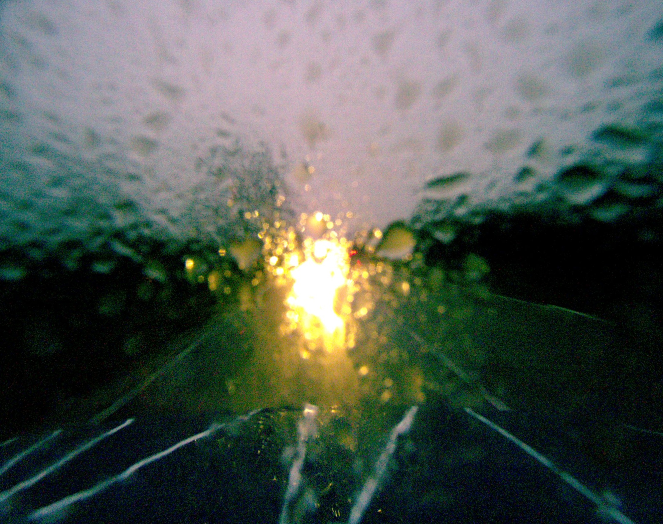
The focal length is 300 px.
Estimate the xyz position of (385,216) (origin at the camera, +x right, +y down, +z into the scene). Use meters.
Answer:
(0.43, -0.37, 2.48)

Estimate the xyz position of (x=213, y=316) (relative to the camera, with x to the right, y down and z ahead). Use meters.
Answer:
(-3.33, 1.51, 8.38)

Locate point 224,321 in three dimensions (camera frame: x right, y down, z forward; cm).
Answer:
(-280, 154, 776)

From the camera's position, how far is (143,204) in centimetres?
996

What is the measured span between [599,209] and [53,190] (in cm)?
1926

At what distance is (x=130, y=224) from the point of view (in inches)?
371

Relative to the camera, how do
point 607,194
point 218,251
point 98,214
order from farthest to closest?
point 218,251, point 607,194, point 98,214

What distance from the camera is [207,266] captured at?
1595 cm

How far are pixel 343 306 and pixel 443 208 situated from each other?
26.2 m

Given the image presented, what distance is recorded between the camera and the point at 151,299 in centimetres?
1219

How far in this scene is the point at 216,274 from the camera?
56.6 feet

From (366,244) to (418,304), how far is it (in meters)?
51.9

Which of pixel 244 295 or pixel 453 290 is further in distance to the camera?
pixel 244 295

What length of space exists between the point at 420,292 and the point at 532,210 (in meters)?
8.68

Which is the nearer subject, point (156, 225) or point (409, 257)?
point (156, 225)

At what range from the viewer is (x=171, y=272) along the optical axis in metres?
11.7

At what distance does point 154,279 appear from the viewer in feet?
39.4

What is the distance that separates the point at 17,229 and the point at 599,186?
19907 millimetres

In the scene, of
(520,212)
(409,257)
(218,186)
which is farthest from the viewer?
(409,257)

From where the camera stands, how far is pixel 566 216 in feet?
42.9

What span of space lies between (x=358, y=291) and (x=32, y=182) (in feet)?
34.6

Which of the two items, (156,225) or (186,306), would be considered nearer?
(156,225)

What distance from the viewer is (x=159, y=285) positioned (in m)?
11.6
